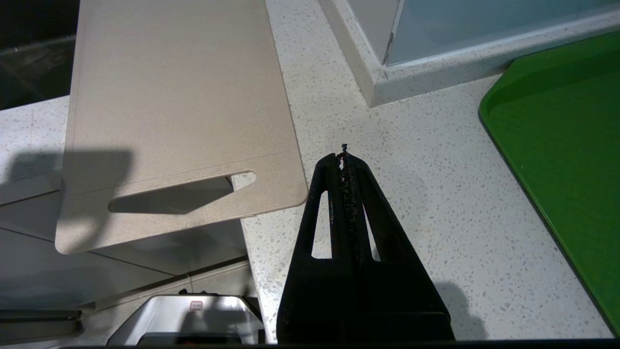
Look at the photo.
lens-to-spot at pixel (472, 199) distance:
29.8 centimeters
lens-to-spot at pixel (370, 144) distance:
33.2 centimeters
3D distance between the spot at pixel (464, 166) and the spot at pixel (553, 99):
14.9 centimeters
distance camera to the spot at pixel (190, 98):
36.0 centimeters
